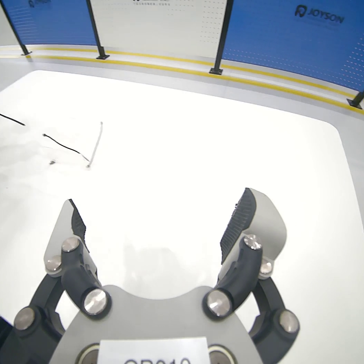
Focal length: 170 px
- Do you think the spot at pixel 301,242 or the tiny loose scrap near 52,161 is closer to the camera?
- the spot at pixel 301,242
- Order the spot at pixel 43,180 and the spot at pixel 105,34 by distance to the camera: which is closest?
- the spot at pixel 43,180
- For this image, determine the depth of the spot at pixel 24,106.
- approximately 16.5 in
